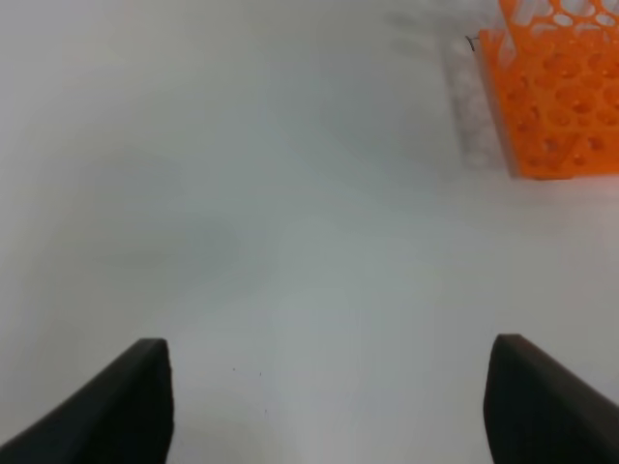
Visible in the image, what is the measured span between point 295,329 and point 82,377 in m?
0.130

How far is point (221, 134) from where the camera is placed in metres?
0.461

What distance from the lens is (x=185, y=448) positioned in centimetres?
33.1

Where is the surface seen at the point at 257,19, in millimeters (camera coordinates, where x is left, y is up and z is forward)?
(52, 196, 536)

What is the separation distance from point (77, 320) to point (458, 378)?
0.241 meters

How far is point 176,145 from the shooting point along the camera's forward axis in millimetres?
454

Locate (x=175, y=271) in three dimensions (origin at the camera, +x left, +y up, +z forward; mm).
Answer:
(94, -24, 395)

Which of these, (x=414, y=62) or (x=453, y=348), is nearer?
(x=453, y=348)

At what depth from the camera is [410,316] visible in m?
0.384

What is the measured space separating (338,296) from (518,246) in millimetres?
136

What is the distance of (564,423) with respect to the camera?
9.1cm

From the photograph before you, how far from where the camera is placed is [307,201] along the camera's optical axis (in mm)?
429

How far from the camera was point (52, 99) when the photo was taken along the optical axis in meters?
0.477

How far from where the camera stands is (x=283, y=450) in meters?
0.333

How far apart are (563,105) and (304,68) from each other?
211mm

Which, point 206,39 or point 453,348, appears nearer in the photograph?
point 453,348

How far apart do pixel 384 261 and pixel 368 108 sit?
0.472 feet

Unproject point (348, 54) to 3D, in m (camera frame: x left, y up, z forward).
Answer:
(-0.030, 0.158, 0.515)

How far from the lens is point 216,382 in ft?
1.159

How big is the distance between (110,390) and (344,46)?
471 millimetres
